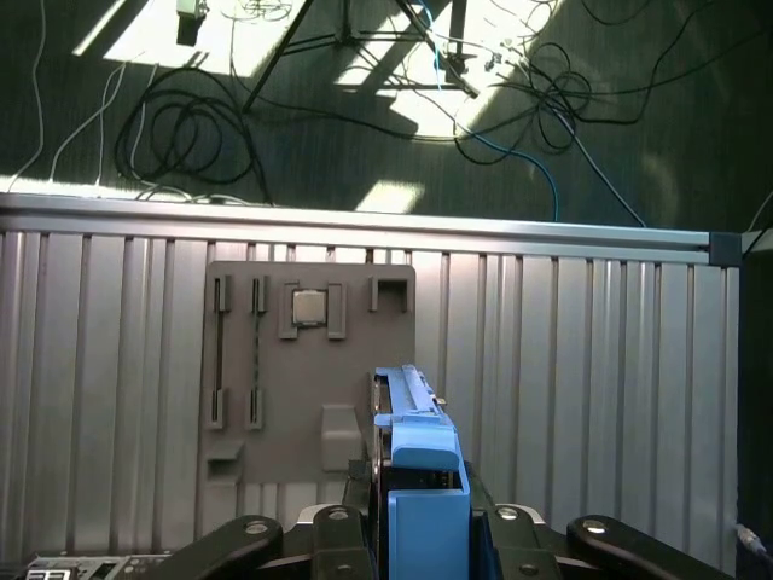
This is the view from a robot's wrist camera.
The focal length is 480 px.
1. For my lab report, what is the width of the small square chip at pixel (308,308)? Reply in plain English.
The small square chip at pixel (308,308) is approximately 3.2 cm in width.
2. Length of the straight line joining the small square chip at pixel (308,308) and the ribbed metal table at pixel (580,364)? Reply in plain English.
The distance separating the small square chip at pixel (308,308) and the ribbed metal table at pixel (580,364) is roughly 29.6 cm.
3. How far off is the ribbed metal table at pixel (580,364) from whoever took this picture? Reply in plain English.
The ribbed metal table at pixel (580,364) sits 51.5 cm from the camera.
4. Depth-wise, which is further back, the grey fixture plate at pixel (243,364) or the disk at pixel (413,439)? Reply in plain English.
Between the grey fixture plate at pixel (243,364) and the disk at pixel (413,439), the more distant from the lens is the grey fixture plate.
